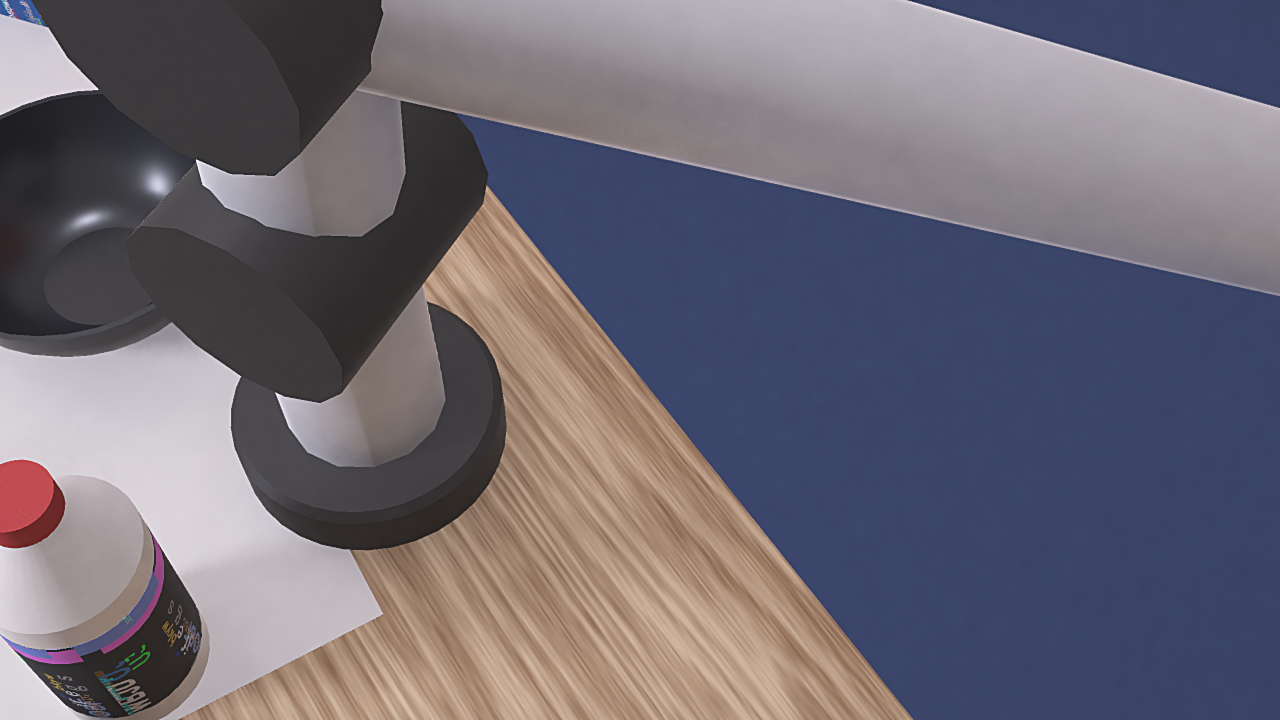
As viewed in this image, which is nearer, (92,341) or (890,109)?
(890,109)

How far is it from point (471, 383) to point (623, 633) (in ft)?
0.456

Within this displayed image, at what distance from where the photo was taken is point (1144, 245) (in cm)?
57.9

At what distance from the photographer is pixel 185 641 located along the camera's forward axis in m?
0.632

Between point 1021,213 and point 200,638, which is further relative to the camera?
point 200,638

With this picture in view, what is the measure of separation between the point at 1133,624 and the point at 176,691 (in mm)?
1259

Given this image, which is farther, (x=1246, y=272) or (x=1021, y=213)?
(x=1246, y=272)

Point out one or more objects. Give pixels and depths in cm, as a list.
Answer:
- bowl [77,224]: 79.3 cm

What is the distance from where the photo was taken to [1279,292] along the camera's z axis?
62.7cm

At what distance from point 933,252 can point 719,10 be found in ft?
4.883

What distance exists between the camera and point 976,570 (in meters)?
1.674

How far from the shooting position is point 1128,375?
182.0 centimetres

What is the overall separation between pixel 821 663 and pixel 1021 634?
1.042 metres

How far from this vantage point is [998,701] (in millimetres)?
1589

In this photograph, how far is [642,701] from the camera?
65.3 centimetres

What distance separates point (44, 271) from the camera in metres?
0.778

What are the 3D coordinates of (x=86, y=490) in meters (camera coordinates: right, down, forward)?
(-0.216, 0.051, 0.571)

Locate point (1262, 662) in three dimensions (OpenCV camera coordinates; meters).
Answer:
(0.685, 0.333, 1.614)
